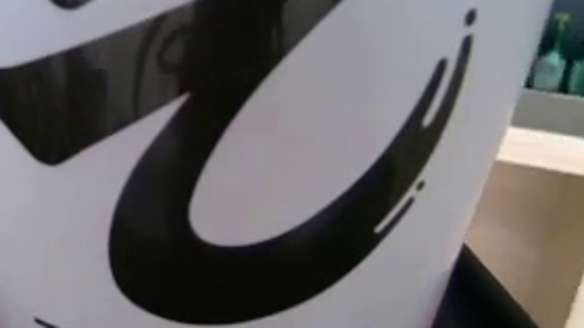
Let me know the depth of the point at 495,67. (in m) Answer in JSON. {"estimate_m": 0.068}
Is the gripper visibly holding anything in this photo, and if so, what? Nothing that can be clearly seen
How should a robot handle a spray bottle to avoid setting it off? Grip the body, not the trigger
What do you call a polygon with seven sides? A heptagon
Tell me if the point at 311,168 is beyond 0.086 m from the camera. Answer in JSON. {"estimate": false}
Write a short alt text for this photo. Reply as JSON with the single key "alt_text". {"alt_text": "Close-up of a pale surface printed with a bold black curved design, with bottles in the background at the upper right"}
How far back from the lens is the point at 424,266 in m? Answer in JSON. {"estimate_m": 0.077}
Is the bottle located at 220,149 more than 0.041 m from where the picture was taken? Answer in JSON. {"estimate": true}
